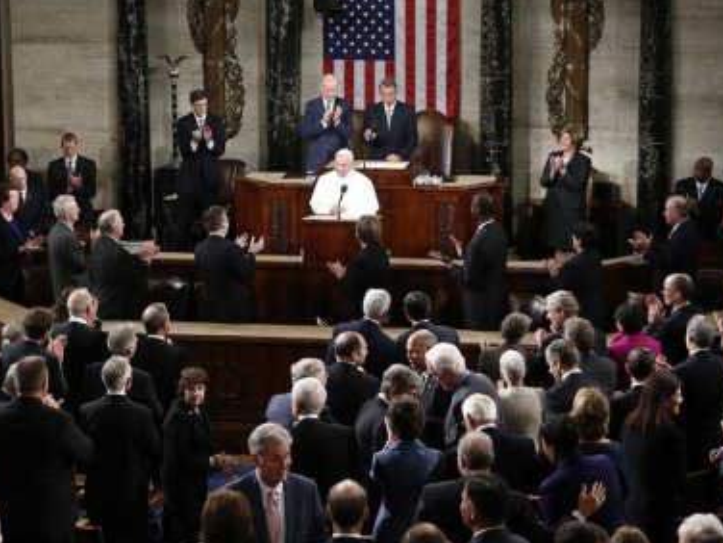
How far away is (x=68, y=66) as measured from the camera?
20012 millimetres

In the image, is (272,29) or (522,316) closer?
(522,316)

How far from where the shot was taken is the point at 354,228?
1517 centimetres

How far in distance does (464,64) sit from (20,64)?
5.00 m

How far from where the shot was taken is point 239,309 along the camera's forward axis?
1450cm

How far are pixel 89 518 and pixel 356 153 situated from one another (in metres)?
9.30

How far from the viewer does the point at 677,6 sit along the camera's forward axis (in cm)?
1941

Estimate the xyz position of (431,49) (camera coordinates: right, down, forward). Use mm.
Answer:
(786, -2487, 20014)

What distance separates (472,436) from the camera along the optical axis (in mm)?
8134

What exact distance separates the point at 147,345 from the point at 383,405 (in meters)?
2.44

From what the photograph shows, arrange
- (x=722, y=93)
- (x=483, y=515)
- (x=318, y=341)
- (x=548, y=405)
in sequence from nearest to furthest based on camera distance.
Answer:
(x=483, y=515)
(x=548, y=405)
(x=318, y=341)
(x=722, y=93)

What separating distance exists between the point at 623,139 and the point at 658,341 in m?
8.03

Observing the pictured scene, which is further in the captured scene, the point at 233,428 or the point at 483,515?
the point at 233,428

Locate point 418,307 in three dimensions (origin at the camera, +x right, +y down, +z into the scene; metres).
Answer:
(0.37, 0.23, 11.55)

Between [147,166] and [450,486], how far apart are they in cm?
1234

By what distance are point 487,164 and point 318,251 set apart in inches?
186

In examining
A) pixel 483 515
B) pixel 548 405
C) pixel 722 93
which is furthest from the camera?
pixel 722 93

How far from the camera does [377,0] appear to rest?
65.2 feet

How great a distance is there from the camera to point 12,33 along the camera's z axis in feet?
65.9

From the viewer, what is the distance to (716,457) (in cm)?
1024

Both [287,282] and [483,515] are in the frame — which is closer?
[483,515]

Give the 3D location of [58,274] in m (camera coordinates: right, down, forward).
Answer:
(-2.50, 0.02, 14.68)

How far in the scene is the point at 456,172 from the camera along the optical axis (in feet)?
65.8
